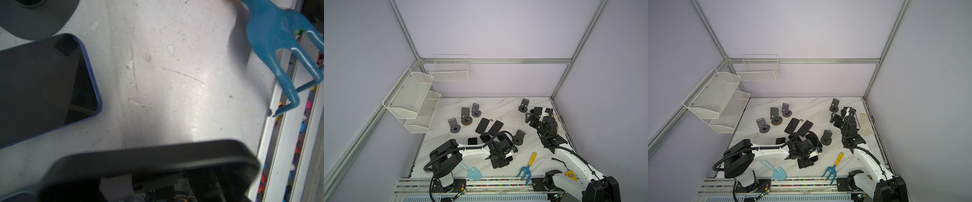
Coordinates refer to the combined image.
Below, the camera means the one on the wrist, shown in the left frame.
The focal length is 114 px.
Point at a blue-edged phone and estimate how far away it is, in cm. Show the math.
Pixel: (44, 87)
Opposite edges: (27, 43), (52, 130)
Apparent size = sqrt((52 - 27)^2 + (130 - 43)^2) = 91 px
True size ≈ 7.2 cm
Depth = focal length * true size / apparent size = 114 * 7.2 / 91 = 9.0 cm
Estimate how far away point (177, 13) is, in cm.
10.9
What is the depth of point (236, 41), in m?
0.113
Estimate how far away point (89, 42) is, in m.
0.105
